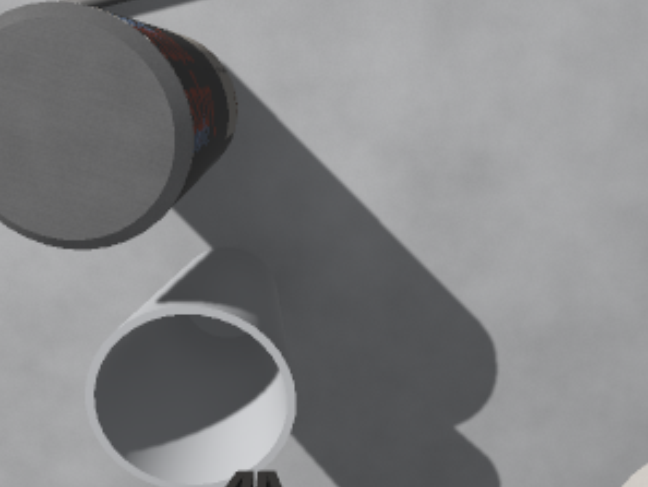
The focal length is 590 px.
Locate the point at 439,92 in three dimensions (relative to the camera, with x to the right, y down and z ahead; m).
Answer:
(0.054, -0.070, 0.273)

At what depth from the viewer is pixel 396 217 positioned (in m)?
0.289

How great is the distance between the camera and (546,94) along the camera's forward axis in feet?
0.903

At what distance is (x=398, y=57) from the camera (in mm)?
268

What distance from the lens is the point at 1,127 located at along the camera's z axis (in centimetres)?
15.3

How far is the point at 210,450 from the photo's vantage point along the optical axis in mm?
224

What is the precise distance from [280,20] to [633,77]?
166 mm

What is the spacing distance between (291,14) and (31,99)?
14.2cm

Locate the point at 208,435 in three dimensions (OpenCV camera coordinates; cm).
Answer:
(-4.6, 7.5, 23.3)

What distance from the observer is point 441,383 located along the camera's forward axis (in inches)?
12.43

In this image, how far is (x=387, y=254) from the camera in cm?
29.4

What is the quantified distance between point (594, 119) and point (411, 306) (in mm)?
126

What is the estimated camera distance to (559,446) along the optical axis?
0.329m

